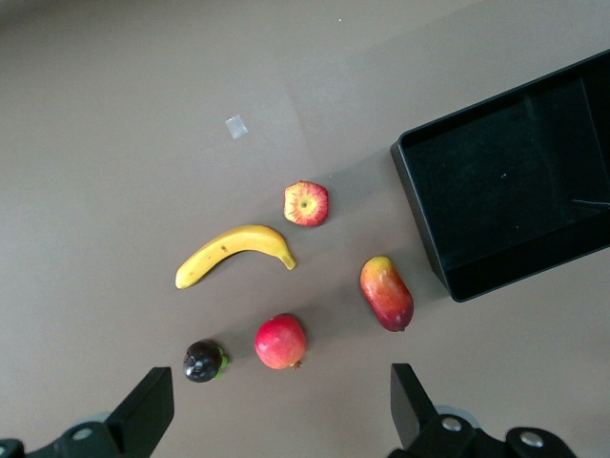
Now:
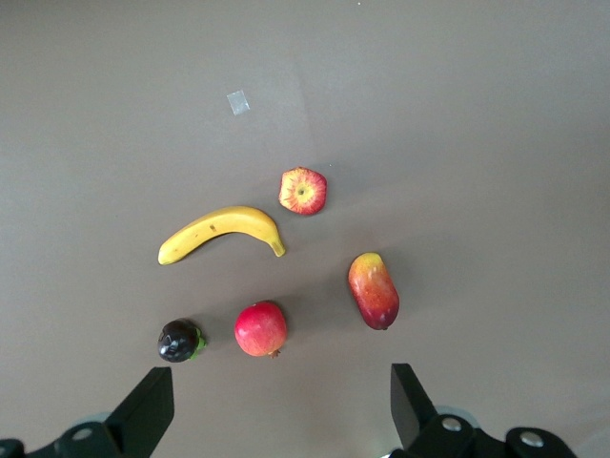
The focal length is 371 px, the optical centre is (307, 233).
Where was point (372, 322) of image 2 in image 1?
[388, 324]
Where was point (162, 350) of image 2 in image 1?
[187, 372]
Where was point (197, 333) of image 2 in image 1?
[220, 352]
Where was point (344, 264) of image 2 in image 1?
[355, 270]
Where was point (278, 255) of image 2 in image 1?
[290, 268]
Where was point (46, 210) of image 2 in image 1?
[68, 248]
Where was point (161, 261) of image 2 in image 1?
[179, 286]
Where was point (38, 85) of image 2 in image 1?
[52, 133]
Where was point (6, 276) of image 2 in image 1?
[37, 314]
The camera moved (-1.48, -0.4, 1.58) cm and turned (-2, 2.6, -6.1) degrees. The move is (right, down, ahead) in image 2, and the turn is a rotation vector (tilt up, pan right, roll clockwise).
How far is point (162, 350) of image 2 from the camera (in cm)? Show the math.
Same point in image 1: (187, 372)
Lens distortion: small
Without the rotation = (187, 372) rotated by (2, -2.6, 6.1) degrees = (156, 345)
Disparity in x = 156 - 162 = -6 px, too small to triangulate
Depth ≈ 55.3 cm
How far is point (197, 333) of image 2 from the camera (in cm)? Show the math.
Same point in image 1: (220, 352)
Lens distortion: small
Without the rotation = (220, 352) rotated by (2, -2.6, 6.1) degrees = (191, 328)
Disparity in x = 191 - 197 = -6 px, too small to triangulate
Depth ≈ 58.6 cm
